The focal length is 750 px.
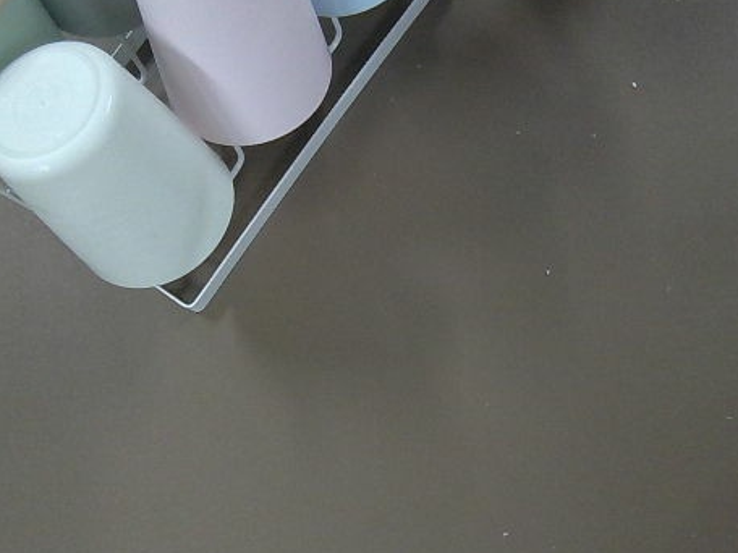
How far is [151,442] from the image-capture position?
39.5cm

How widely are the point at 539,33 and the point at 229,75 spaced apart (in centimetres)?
19.3

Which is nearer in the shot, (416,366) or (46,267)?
(416,366)

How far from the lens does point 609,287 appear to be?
382 mm

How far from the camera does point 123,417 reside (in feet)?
1.310

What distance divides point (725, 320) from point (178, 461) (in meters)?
0.287

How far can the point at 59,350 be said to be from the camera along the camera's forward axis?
0.411 metres

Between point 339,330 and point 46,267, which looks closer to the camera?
point 339,330

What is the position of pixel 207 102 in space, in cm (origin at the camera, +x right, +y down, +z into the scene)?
(-6.6, -7.1, 31.0)

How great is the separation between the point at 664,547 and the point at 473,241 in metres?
0.176

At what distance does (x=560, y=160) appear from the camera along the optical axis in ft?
1.307

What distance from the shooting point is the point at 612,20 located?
0.410m

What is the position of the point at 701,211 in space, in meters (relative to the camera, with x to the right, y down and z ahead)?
(0.168, -0.033, 0.384)

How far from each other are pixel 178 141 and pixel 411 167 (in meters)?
0.149

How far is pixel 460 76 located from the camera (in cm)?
41.5

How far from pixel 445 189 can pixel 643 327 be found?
0.123 m

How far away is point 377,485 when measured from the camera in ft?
1.234

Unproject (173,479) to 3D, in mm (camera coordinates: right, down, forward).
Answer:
(-102, 107, 389)

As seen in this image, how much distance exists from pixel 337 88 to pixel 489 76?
0.083m

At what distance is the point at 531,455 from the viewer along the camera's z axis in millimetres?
370
